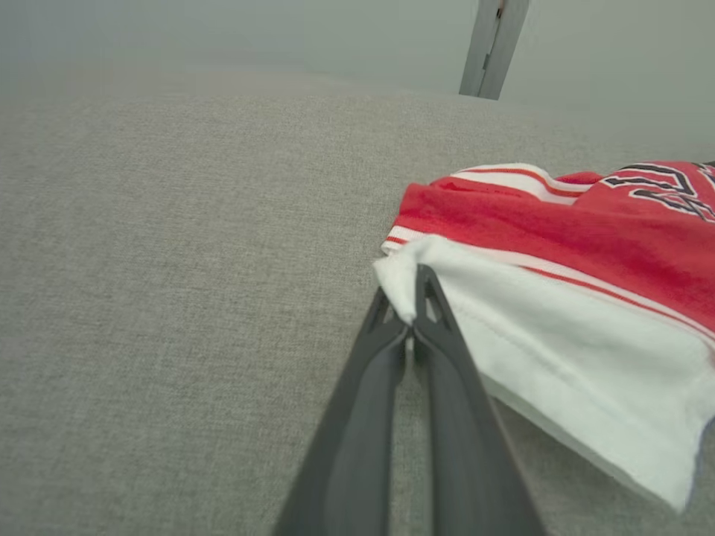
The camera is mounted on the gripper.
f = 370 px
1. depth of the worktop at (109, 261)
18.2 centimeters.
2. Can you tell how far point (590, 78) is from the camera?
59.4 centimeters.
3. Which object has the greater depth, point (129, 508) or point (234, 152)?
Point (234, 152).
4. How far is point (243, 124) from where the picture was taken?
26.9 centimeters.
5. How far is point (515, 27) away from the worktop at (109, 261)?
66.0 centimeters.
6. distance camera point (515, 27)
55.2 centimeters.
